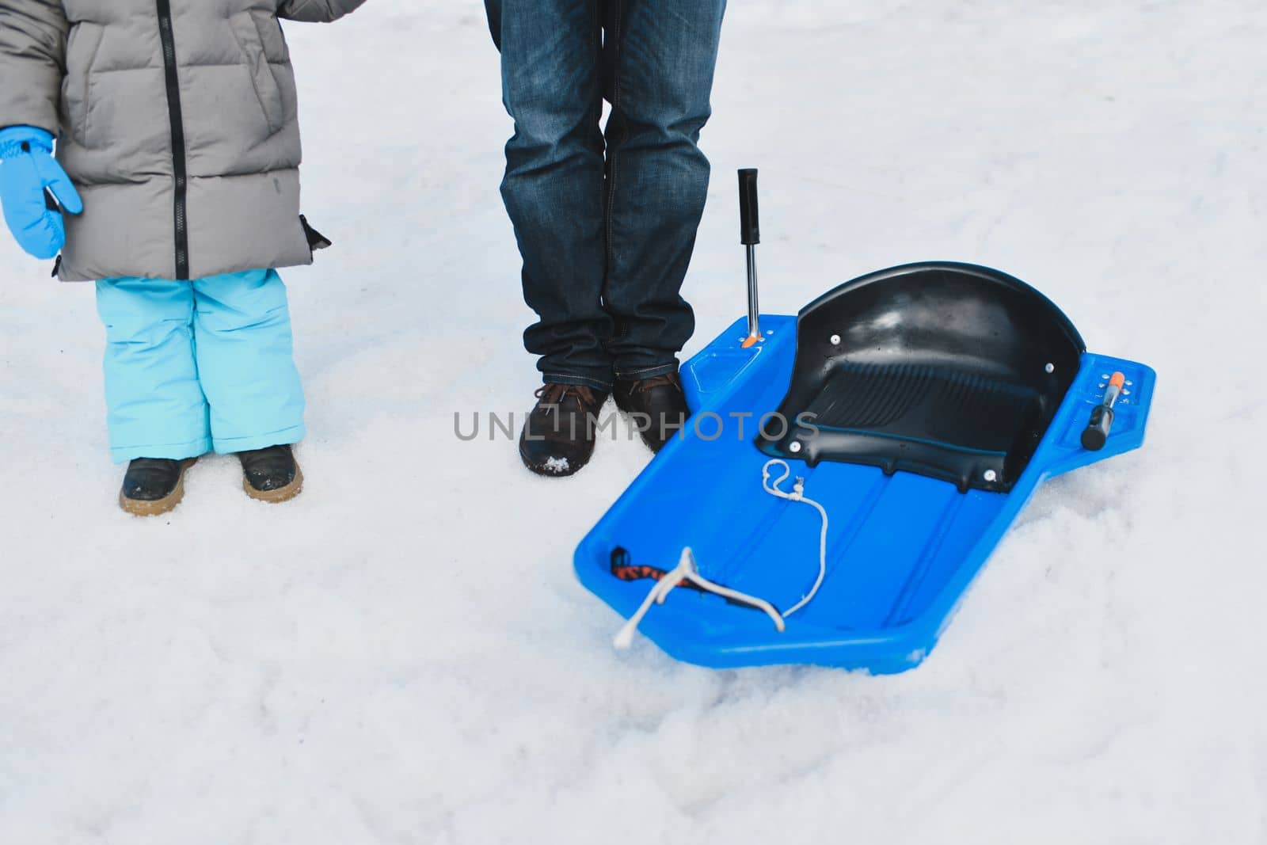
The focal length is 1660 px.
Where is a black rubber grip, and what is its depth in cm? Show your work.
Location: (747, 208)
Edges: (747, 167), (751, 245)
Size in pixels = sqrt((751 - 747)**2 + (245 - 167)**2) = 78 px
True size ~ 11.1 cm
Distance = focal length * true size / size in pixels = 1660 * 11.1 / 78 = 236.2 cm
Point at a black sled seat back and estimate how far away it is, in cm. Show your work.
Location: (928, 374)
Edges: (783, 399), (1085, 348)
Size in pixels = sqrt((1085 - 783)**2 + (399 - 348)**2) = 306 px
True size ~ 42.8 cm
Distance = focal length * true size / size in pixels = 1660 * 42.8 / 306 = 232.2 cm
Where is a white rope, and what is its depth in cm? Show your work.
Location: (707, 585)
Edges: (614, 641), (827, 512)
Size in pixels = sqrt((827 - 614)**2 + (641 - 512)**2) = 249 px
True size ~ 28.6 cm
Distance = focal length * true size / size in pixels = 1660 * 28.6 / 249 = 190.7 cm
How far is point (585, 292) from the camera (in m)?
2.397
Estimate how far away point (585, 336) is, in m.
2.430
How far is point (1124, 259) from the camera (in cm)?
292.5
